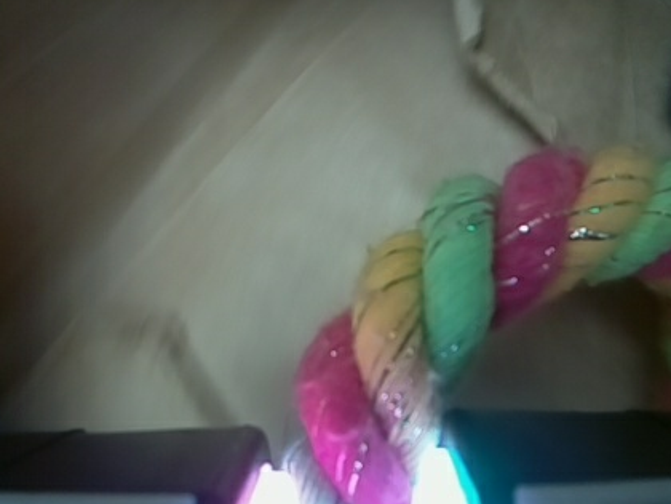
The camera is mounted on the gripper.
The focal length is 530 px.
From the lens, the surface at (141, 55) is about 0.12 meters away.
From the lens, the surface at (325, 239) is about 0.13 meters away.
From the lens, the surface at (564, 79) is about 0.12 meters away.
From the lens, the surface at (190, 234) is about 0.13 meters away.
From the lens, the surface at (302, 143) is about 0.13 meters away.
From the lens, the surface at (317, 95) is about 0.13 meters away.
